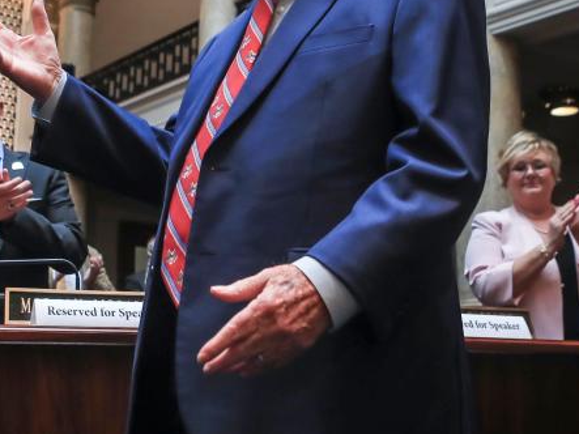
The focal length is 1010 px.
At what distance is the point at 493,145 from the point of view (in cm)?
674

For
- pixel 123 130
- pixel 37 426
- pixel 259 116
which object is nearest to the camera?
pixel 259 116

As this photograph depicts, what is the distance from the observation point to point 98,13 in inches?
516

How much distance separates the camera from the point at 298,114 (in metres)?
1.18

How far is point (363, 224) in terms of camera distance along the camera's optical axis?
104 centimetres

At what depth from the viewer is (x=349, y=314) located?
1033 mm

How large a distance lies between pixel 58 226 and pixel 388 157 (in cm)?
153

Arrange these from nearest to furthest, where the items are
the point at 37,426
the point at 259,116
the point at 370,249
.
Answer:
1. the point at 370,249
2. the point at 259,116
3. the point at 37,426

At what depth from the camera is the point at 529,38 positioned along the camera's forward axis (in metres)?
7.06

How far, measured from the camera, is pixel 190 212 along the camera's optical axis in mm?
1259

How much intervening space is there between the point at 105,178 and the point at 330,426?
573 millimetres

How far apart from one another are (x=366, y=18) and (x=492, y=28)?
233 inches

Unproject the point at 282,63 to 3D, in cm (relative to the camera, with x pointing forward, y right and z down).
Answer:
(122, -1, -19)

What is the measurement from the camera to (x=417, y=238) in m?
1.05

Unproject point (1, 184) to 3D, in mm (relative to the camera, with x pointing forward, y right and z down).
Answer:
(1965, -570, -62)

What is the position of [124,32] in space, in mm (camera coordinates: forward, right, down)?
(13238, -2198, -2470)

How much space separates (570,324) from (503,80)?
414 centimetres

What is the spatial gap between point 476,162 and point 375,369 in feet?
0.81

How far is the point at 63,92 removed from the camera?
140 centimetres

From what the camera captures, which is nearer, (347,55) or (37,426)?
(347,55)

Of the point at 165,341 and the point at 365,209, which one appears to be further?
the point at 165,341

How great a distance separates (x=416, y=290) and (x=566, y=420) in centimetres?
117

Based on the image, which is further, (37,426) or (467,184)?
(37,426)
